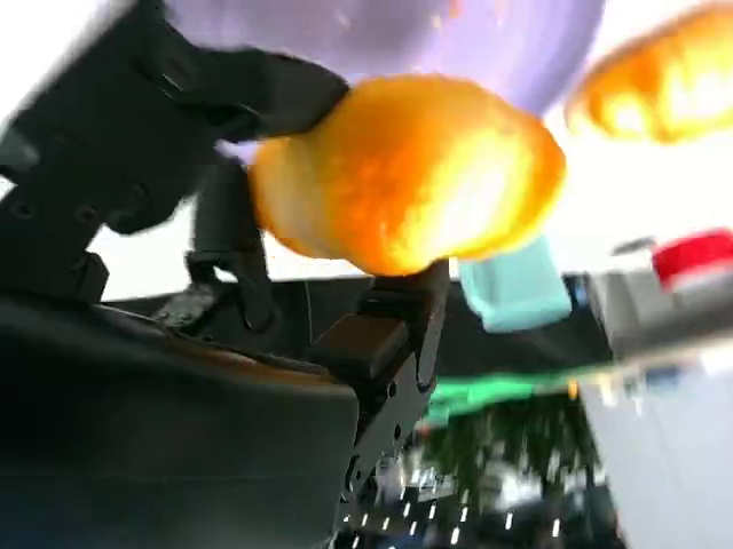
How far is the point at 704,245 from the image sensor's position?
54.8 cm

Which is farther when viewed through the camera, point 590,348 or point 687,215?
point 590,348

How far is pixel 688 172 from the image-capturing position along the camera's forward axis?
15.28 inches

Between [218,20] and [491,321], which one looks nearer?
[218,20]

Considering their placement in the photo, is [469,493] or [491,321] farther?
[469,493]

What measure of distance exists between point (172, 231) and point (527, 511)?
14.415ft

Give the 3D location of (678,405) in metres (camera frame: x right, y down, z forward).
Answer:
(1.287, 0.526, 1.835)

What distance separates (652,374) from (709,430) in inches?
10.75

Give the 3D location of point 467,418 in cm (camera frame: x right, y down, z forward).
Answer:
(92.6, 128.4, 411.0)

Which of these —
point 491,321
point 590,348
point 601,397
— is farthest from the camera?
point 601,397

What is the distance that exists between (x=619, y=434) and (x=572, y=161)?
2.15 m

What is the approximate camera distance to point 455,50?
0.705 ft

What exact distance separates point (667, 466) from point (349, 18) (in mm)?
2300

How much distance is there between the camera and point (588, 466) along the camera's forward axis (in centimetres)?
359.8

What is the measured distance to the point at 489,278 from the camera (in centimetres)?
38.3

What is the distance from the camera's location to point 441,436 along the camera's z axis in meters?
4.20

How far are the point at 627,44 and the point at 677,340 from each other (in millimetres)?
1753

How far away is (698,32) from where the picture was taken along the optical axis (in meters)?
0.23

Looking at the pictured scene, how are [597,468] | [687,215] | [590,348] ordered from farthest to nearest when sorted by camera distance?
1. [597,468]
2. [590,348]
3. [687,215]

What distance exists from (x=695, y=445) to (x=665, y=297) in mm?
639

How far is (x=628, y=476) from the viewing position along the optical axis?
79.58 inches

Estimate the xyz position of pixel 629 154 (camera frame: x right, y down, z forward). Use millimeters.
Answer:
(203, -96, 345)

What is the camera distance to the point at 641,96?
0.24 meters
